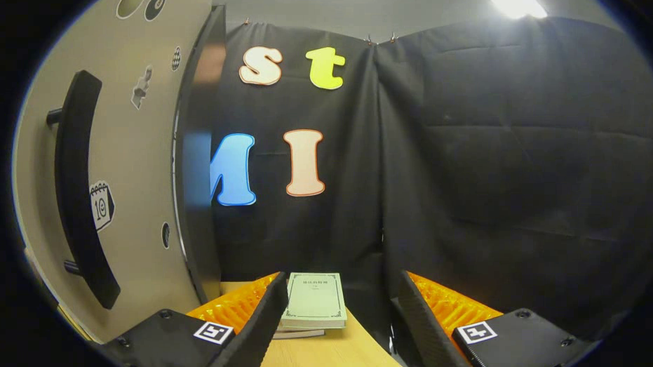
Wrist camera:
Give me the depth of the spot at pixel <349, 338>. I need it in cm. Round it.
Approximately 49 cm.
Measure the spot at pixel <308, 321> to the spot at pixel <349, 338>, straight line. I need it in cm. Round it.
~17 cm
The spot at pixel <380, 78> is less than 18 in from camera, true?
nope
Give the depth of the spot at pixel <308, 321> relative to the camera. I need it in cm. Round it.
It's 45 cm away.
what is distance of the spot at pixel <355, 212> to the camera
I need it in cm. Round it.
Its depth is about 82 cm.
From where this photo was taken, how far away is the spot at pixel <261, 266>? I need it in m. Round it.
Around 0.75 m.
